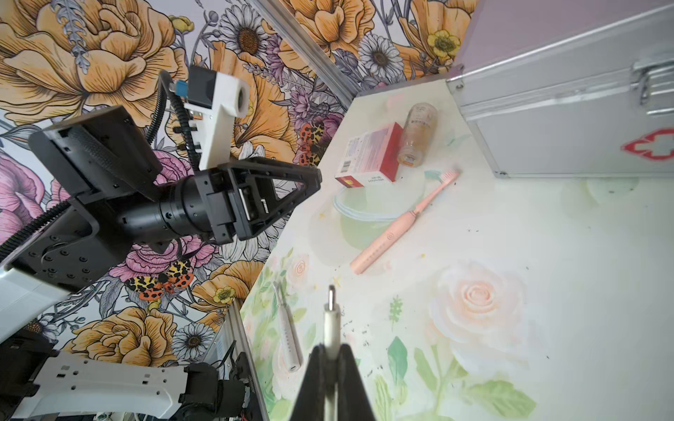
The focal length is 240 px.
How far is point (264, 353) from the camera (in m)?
0.548
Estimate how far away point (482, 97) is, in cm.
22.0
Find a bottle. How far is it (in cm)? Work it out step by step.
Location: (422, 117)
Edges: (403, 129), (431, 138)
Size in pixels = √((431 − 403)² + (138 − 129)²) = 29 px
True size ≈ 5.2 cm
Distance = focal length × true size ÷ size in pixels = 240 × 5.2 ÷ 29 = 43.0 cm
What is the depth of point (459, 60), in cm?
22.1
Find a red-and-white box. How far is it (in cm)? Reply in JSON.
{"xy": [368, 164], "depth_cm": 46.5}
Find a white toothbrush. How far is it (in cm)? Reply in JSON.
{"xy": [289, 347], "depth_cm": 46.5}
